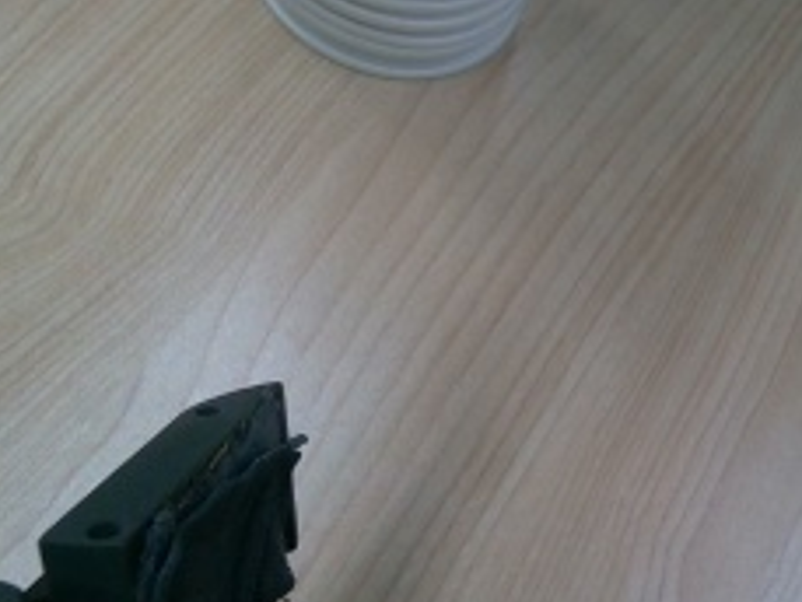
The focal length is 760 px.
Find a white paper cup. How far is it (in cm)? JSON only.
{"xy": [393, 36], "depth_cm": 18.1}
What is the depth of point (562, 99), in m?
0.204
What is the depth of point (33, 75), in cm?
17.1
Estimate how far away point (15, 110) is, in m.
0.168
